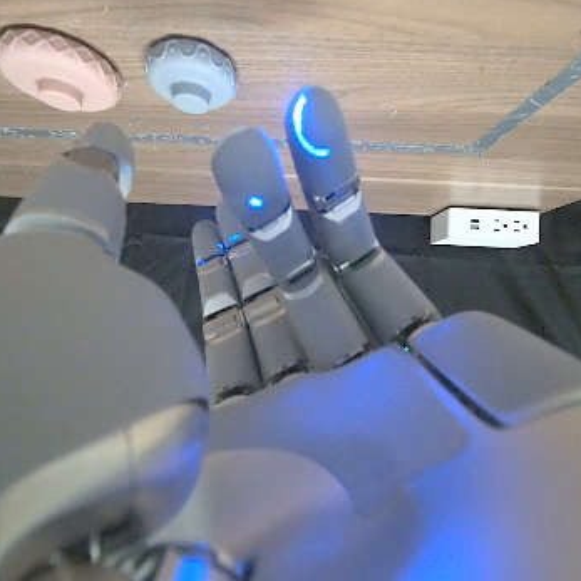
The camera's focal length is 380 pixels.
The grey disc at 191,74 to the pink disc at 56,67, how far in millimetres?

around 86 millimeters

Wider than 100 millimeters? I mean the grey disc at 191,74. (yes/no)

no

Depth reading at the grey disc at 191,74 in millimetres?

around 238 millimeters

